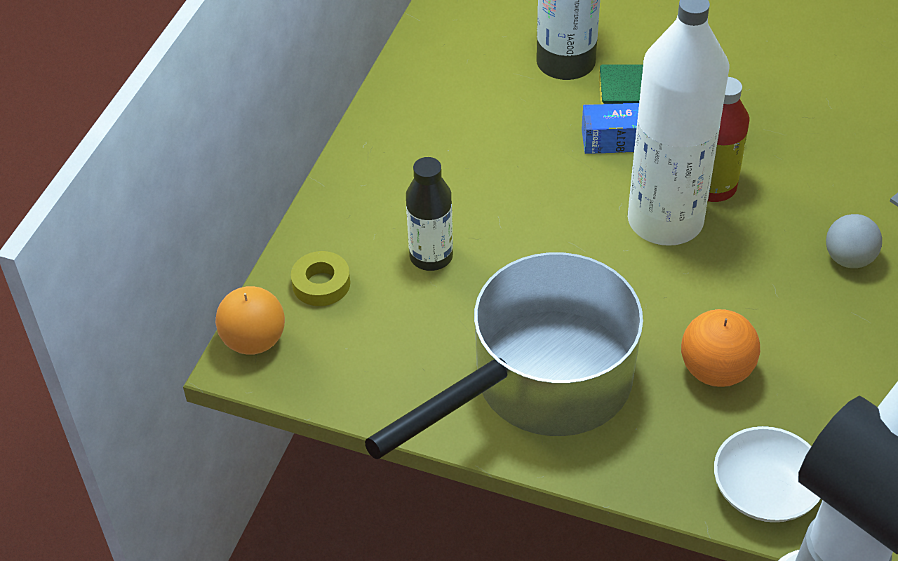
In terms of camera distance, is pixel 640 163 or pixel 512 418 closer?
pixel 512 418

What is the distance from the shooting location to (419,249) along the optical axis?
5.340ft

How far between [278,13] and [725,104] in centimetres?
64.4

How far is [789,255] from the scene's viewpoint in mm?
1653

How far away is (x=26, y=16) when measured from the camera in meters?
3.178

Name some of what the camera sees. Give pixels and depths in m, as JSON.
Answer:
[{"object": "bowl", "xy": [764, 474], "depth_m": 1.460}, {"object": "ball", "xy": [854, 240], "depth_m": 1.596}]

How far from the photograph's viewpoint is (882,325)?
1.586 meters

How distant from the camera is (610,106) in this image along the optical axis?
176.0 centimetres

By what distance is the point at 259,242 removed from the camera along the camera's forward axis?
208.8 centimetres

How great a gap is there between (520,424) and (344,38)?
90.2cm

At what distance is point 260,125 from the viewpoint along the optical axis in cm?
198.3

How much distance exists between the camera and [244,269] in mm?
2057

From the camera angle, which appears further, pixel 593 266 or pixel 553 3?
pixel 553 3

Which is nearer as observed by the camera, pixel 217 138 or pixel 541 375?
pixel 541 375

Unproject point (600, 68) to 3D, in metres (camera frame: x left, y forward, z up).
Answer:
(-0.188, 1.828, 0.264)

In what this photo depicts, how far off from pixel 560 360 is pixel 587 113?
0.347 metres

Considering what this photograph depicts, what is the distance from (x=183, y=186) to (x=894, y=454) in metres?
1.130

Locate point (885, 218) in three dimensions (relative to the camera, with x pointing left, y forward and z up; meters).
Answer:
(-0.502, 1.687, 0.071)
